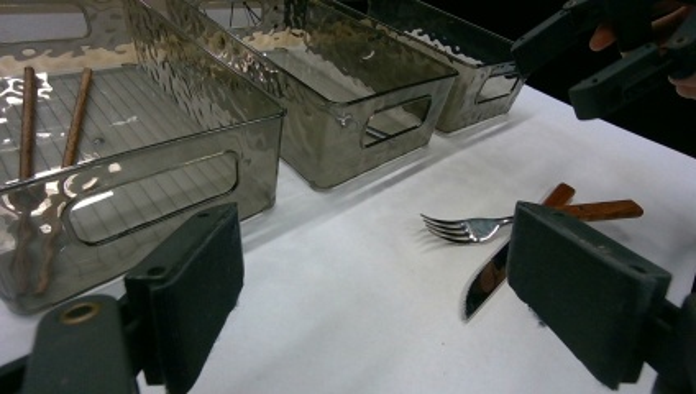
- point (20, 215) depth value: 0.138 m.
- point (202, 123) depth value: 0.301 m.
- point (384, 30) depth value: 0.361 m.
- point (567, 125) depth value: 0.469 m.
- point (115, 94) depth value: 0.323 m.
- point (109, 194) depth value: 0.232 m.
